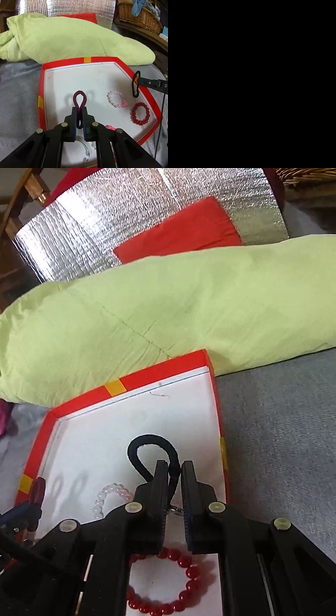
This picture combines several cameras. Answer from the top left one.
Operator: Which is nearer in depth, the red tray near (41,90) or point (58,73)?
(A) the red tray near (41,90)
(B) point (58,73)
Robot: (A)
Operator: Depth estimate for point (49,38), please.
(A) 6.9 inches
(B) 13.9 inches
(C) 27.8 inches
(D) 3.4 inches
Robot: (A)
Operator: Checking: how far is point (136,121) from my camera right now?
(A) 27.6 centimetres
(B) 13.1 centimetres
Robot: (B)
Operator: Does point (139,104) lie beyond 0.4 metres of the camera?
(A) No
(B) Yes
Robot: (A)
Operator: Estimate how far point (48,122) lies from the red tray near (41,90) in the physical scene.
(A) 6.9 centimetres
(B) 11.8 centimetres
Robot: (A)
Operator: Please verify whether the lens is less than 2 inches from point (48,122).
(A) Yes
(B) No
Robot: (B)
